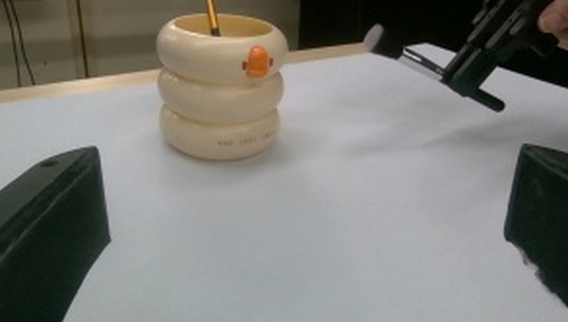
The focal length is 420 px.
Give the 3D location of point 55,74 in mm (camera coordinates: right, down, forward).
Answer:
(-787, -296, 1383)

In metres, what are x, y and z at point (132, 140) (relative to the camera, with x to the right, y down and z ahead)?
(-0.129, -0.017, 0.350)

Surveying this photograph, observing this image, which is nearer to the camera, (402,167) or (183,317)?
(183,317)

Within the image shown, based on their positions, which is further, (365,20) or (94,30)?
(365,20)

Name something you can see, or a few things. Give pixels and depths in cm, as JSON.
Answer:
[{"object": "thin stick", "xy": [210, 8], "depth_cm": 34.5}, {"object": "cream ringed holder", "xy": [220, 92], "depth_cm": 30.1}]

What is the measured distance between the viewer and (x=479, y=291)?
24.5cm

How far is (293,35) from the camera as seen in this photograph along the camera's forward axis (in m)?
2.037

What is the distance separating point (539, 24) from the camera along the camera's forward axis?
12.89 inches

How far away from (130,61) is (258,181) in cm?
141.1

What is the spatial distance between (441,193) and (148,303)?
22.6 cm

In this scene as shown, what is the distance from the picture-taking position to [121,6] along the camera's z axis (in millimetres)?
1434

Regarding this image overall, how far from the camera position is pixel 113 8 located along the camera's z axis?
1.417 metres

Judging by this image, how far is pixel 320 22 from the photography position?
1552 mm

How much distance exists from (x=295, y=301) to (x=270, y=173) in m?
0.123

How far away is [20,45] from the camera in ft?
4.134

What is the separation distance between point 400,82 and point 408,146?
0.579 ft

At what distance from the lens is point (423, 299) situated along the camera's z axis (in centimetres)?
23.6

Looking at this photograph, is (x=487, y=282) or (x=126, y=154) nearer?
(x=487, y=282)
